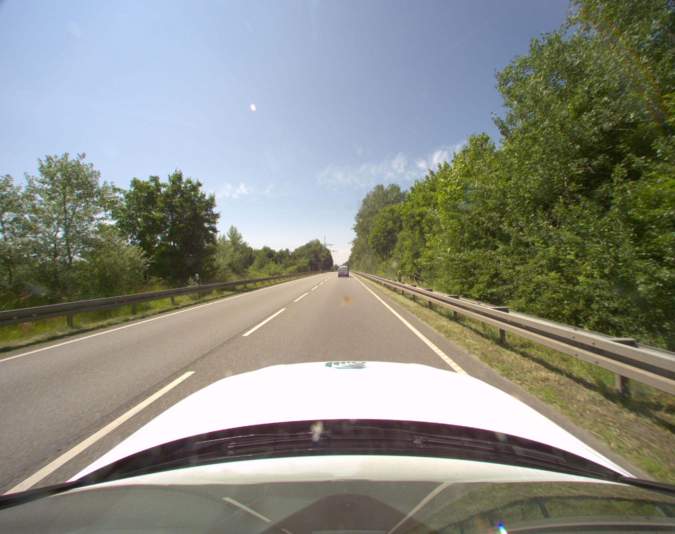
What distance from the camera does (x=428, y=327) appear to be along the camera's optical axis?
617 cm

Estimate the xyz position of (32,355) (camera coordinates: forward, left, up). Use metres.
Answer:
(4.69, 5.76, -1.65)

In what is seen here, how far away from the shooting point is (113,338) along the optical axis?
5864mm

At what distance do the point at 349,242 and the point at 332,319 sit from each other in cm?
4972

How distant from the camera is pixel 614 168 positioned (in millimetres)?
4579

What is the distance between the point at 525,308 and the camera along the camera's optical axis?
6199 mm

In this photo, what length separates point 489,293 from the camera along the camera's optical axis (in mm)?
8825

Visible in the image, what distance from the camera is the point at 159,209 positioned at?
1665cm

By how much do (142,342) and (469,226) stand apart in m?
9.46

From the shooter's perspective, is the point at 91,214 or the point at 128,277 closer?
the point at 91,214

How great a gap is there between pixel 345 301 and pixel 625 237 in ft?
28.4

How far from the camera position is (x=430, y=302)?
877 centimetres

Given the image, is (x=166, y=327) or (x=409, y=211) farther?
(x=409, y=211)

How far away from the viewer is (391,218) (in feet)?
124

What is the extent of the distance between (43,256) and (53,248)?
48 centimetres

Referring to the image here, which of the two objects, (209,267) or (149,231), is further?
(209,267)

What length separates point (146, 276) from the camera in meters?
15.0

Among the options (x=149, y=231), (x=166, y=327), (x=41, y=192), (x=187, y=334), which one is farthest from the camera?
(x=149, y=231)

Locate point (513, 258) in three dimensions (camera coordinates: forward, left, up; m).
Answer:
(6.94, -4.71, 0.21)

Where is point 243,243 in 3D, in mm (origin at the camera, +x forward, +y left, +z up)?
(28905, 11263, 2442)

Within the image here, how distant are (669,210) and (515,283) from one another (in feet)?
10.5

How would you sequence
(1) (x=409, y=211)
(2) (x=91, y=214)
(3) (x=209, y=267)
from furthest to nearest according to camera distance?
(1) (x=409, y=211) > (3) (x=209, y=267) > (2) (x=91, y=214)

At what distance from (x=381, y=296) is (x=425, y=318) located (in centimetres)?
596
